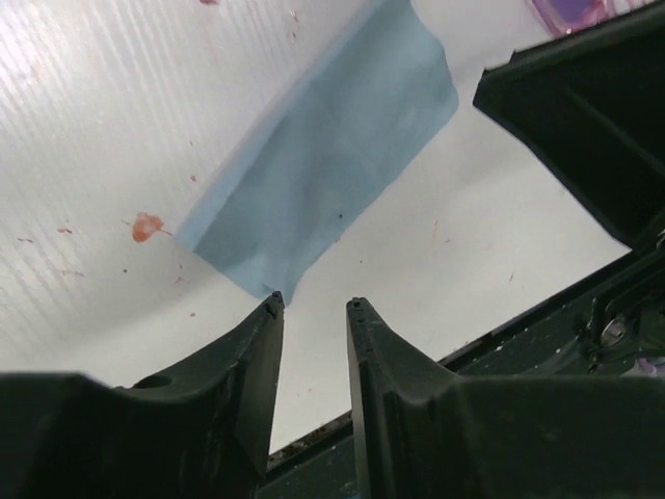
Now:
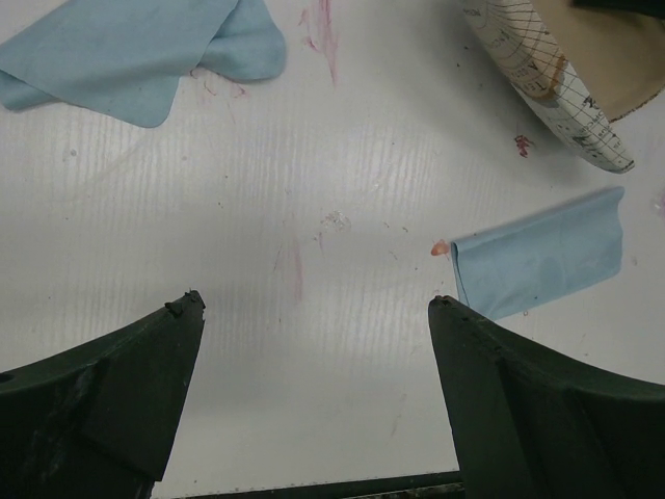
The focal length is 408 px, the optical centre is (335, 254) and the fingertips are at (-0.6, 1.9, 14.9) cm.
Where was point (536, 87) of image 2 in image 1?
out of view
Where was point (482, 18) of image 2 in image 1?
out of view
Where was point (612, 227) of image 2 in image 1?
[418, 43]
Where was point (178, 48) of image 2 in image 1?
out of view
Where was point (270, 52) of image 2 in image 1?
out of view
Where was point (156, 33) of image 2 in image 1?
out of view
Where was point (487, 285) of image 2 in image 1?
[263, 246]
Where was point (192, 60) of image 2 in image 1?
out of view
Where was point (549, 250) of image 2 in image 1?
[325, 143]
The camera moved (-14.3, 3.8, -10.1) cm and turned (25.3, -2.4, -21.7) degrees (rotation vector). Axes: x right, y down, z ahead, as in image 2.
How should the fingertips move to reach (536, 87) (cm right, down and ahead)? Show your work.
Same point in image 1: out of view, so can't triangulate
Depth ≈ 20.5 cm
Right of the camera = (x − centre x) × depth / focal length = (536 − 335) × 20.5 / 408 = 10.1 cm
Down from the camera = (y − centre y) × depth / focal length = (87 − 254) × 20.5 / 408 = -8.4 cm
Offset = (right, down, depth) − fingertips = (10.1, -8.4, 20.5) − (-0.6, 1.9, 14.9) = (10.7, -10.3, 5.6) cm
Between the fingers? no
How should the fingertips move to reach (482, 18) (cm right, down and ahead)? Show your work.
Same point in image 1: out of view, so can't triangulate
Depth ≈ 19.6 cm
Right of the camera ≈ 7.2 cm
Down from the camera ≈ -11.5 cm
Offset = (right, down, depth) − fingertips = (7.2, -11.5, 19.6) − (-0.6, 1.9, 14.9) = (7.8, -13.4, 4.7) cm
Between the fingers? no
